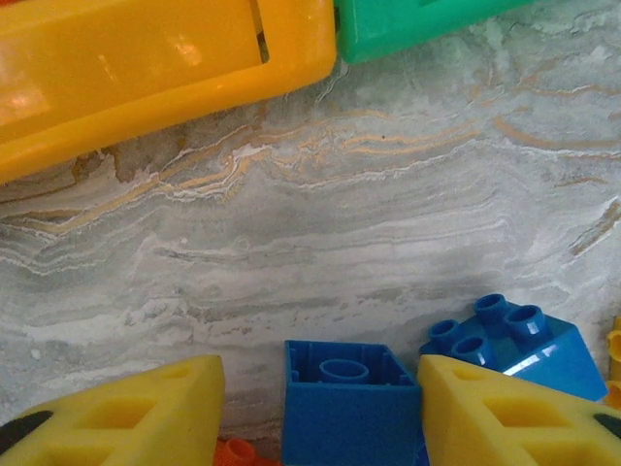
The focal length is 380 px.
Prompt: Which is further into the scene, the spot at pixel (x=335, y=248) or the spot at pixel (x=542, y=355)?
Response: spot at pixel (x=335, y=248)

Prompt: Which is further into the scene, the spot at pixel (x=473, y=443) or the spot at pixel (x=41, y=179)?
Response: spot at pixel (x=41, y=179)

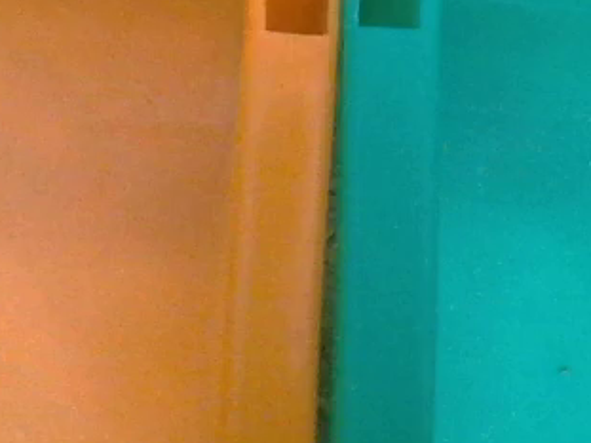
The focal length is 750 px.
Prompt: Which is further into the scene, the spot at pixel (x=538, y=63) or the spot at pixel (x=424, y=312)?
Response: spot at pixel (x=538, y=63)

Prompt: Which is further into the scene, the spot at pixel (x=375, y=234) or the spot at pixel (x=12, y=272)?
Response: spot at pixel (x=12, y=272)

